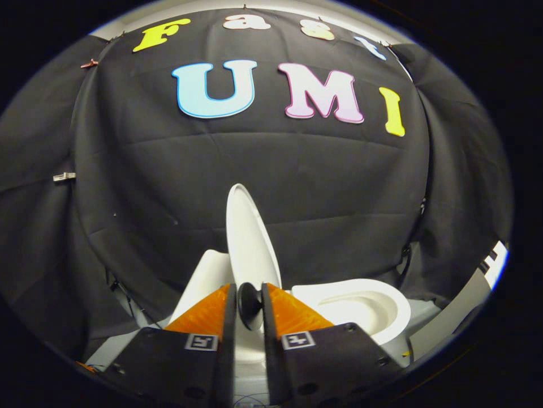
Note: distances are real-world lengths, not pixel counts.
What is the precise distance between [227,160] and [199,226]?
316 mm

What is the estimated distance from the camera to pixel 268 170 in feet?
2.259

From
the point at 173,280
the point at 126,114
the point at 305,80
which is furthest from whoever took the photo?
the point at 173,280

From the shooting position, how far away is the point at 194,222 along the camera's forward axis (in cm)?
68.0

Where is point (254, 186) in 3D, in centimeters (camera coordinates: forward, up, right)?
(69.4, 7.5, -6.2)

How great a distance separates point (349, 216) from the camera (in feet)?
2.679

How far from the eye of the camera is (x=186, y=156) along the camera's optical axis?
601mm

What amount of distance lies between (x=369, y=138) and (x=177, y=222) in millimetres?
939

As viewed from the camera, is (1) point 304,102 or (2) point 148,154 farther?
(1) point 304,102

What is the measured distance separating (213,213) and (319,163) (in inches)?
18.78

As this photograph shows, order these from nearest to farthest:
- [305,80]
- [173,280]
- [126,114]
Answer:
[126,114] < [305,80] < [173,280]

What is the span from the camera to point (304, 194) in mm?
744

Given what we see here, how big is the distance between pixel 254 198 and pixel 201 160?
26.0 cm

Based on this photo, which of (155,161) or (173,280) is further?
(173,280)

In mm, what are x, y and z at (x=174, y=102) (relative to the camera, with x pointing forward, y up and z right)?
(523, 441, -342)

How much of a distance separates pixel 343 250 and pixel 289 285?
0.343 meters

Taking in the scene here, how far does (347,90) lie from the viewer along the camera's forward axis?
0.638 m

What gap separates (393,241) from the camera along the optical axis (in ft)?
3.096

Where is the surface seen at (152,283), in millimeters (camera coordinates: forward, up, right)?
(741, -480, -612)

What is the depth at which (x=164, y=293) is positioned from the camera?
0.782 meters

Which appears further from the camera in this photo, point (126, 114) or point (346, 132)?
point (346, 132)

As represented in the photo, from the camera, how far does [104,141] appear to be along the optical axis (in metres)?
0.483

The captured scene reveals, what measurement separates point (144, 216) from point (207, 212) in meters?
0.277
